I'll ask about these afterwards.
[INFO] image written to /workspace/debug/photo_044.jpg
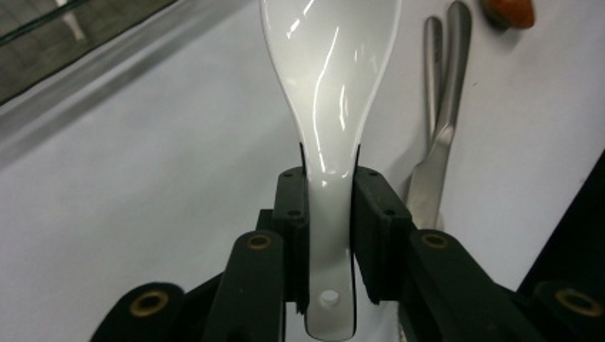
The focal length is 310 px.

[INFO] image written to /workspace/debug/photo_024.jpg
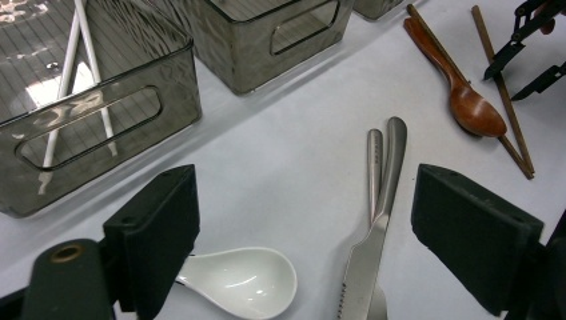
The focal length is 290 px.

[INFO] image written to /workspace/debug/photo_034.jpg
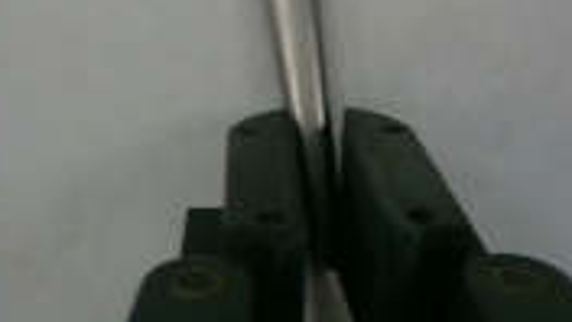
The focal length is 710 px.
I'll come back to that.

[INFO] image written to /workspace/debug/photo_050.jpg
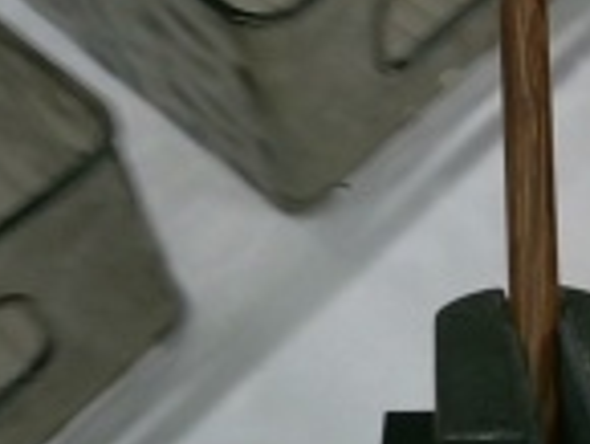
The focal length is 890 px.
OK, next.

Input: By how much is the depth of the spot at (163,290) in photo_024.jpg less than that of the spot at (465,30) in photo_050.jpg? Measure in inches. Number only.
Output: 6.9
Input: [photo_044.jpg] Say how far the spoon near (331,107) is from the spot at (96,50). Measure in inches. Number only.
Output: 5.6
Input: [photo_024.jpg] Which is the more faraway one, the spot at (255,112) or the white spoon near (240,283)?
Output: spot at (255,112)
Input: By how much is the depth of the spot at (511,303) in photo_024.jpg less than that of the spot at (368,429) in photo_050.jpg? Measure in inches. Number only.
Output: 6.0
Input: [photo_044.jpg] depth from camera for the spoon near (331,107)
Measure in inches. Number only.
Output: 3.3
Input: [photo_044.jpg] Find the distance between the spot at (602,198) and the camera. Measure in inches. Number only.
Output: 8.7
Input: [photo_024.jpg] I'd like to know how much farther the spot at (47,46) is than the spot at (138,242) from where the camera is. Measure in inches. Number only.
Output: 8.3
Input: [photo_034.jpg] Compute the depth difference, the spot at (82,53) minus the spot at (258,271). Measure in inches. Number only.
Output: 1.4
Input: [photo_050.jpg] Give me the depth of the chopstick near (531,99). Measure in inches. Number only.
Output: 4.3
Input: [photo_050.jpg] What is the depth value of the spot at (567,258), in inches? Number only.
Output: 9.3
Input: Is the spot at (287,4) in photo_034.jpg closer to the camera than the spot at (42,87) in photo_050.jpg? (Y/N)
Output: Y
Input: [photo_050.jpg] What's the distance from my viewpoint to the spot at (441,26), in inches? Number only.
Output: 9.4
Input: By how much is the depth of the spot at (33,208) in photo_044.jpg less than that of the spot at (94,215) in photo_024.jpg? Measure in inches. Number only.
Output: 2.5
